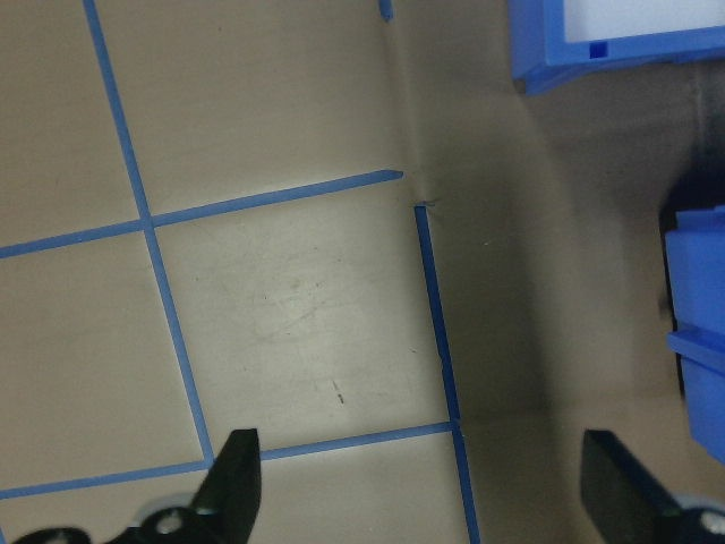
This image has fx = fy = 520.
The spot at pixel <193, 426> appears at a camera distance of 0.500 metres.
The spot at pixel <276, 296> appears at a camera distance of 0.473 metres.
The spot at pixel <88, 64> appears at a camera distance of 0.442 metres.
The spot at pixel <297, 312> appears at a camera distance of 0.475 metres.
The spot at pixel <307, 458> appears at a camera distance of 0.501 metres.
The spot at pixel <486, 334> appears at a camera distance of 0.470 metres.
